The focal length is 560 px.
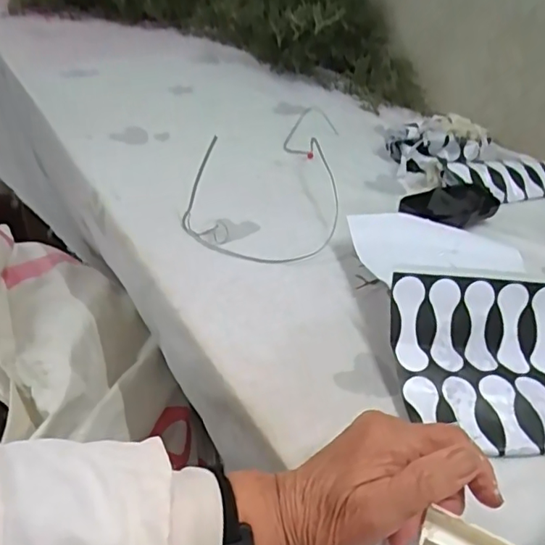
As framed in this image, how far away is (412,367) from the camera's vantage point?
1.348 feet

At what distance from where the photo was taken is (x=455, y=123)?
2.411ft

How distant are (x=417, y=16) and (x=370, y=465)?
86.7cm

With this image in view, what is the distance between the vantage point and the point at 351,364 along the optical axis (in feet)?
1.423

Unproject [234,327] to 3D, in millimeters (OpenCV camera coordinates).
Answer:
(-31, 45, 458)

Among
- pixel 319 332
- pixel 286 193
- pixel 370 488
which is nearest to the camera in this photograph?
pixel 370 488

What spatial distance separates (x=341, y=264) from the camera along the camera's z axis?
1.712 ft

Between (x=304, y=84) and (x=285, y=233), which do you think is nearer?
(x=285, y=233)

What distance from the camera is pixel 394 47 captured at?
36.83 inches

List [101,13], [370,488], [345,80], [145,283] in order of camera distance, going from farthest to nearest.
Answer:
[101,13] > [345,80] > [145,283] > [370,488]

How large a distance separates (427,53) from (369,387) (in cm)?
69.6

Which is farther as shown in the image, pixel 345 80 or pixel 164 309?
pixel 345 80

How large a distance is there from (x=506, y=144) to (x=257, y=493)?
25.75 inches

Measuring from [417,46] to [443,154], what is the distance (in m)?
0.314

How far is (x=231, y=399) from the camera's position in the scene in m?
0.414

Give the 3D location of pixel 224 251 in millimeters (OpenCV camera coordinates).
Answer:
(-46, -20, 532)

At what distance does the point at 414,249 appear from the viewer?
509 mm

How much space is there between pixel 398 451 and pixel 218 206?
1.256 ft

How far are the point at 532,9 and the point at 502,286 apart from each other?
45.3cm

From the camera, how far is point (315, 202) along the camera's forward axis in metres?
0.594

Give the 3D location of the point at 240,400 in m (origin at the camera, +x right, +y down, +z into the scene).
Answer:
(-0.023, 0.093, 0.404)

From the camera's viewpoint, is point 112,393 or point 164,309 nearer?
point 164,309

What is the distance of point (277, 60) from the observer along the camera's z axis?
93.9cm
